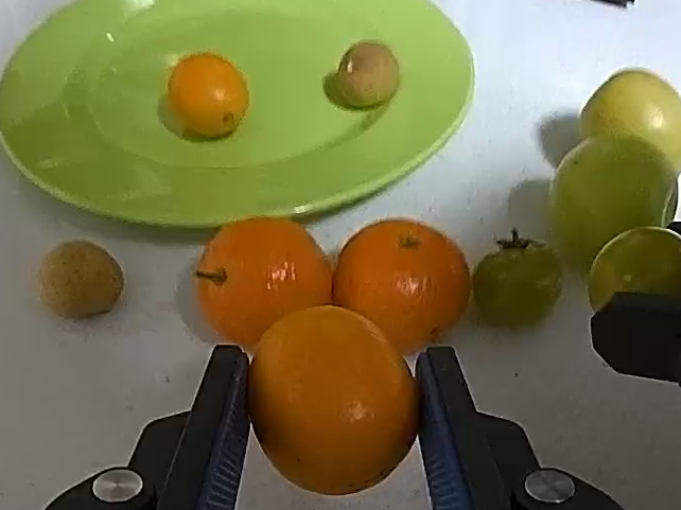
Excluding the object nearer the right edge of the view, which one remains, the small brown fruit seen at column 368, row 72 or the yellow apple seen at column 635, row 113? the small brown fruit
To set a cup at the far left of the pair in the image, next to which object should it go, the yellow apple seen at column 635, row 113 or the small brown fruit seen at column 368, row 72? the small brown fruit
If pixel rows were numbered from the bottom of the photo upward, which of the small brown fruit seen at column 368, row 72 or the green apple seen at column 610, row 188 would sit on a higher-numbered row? the small brown fruit
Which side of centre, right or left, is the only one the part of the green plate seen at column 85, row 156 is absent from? right
